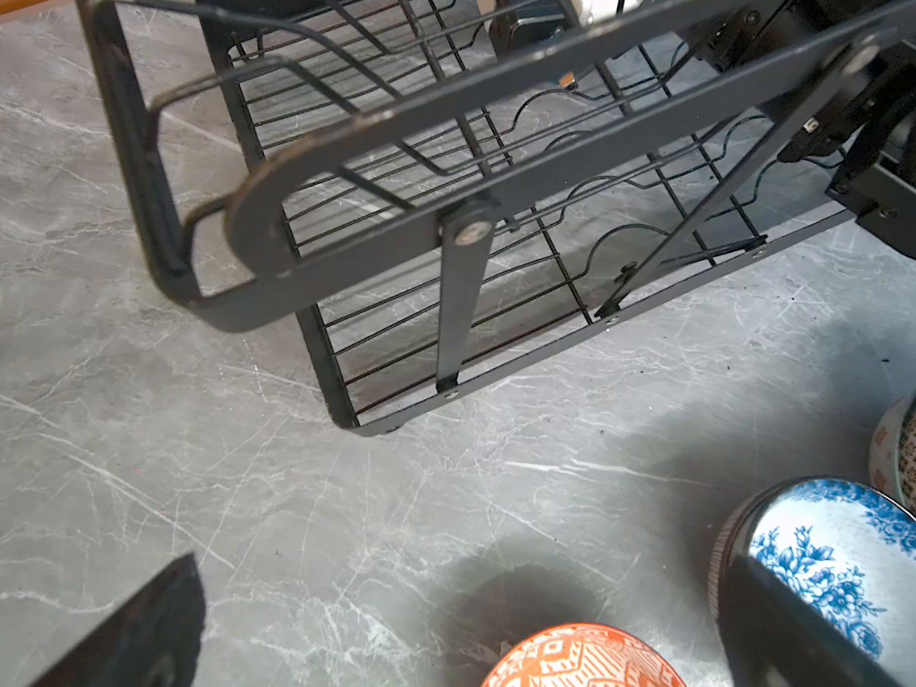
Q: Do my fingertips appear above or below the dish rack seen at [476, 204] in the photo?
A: below
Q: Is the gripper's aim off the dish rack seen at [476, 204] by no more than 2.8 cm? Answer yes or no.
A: no
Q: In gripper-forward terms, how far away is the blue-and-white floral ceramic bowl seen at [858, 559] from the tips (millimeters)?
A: 126
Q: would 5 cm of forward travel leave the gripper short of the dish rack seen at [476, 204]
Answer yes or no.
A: no
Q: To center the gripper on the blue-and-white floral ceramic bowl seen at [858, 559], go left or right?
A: right
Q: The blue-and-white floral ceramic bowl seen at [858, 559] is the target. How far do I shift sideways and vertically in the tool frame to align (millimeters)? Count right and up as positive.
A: 208, -159
